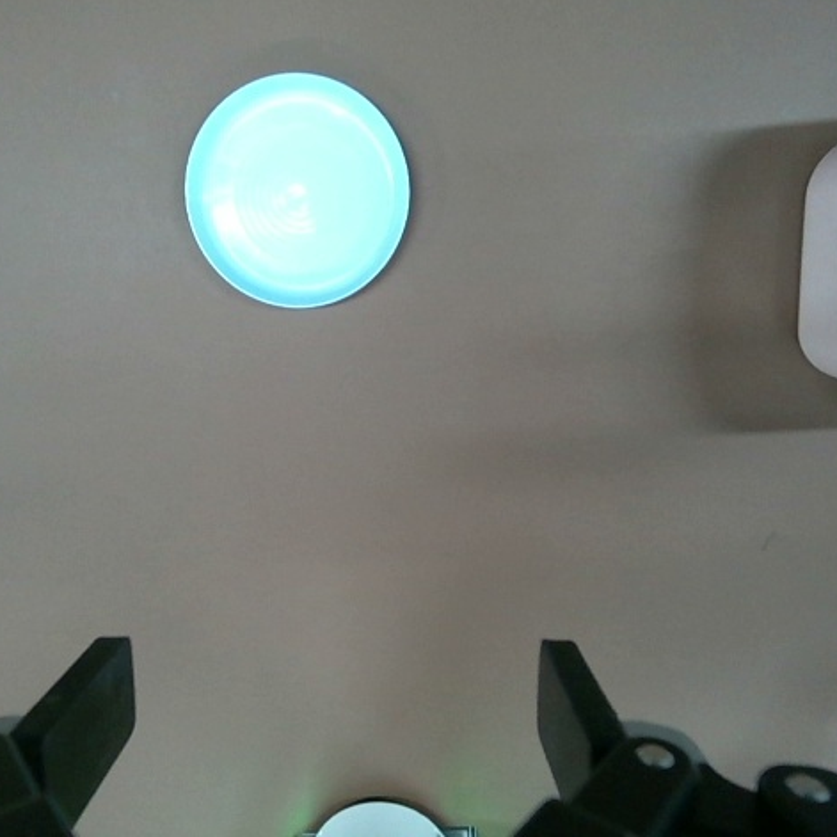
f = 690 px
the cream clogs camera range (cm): not in this picture
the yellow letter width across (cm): not found
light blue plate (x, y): (297,189)
